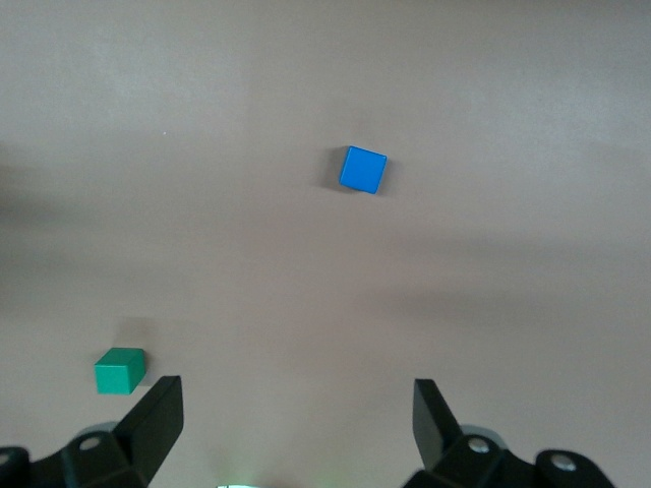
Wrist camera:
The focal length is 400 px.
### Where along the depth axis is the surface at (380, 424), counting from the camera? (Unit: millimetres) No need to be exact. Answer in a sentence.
In camera coordinates, the surface at (380, 424) has a depth of 649 mm.

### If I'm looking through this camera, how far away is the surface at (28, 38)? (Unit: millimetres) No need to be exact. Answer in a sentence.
The depth of the surface at (28, 38) is 493 mm.

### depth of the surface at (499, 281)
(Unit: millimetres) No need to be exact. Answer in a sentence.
The camera sees the surface at (499, 281) at a depth of 589 mm.

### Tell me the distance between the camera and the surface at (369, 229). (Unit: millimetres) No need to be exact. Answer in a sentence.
Looking through the camera, the surface at (369, 229) is about 565 mm away.

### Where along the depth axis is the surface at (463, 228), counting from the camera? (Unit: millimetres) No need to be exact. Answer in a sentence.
As far as I can tell, the surface at (463, 228) is 567 mm from the camera.

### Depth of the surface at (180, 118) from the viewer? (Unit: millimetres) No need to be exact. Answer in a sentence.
The estimated depth of the surface at (180, 118) from the camera is 521 mm.

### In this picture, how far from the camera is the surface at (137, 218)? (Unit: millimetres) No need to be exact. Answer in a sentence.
The camera's distance to the surface at (137, 218) comes out to 555 mm.

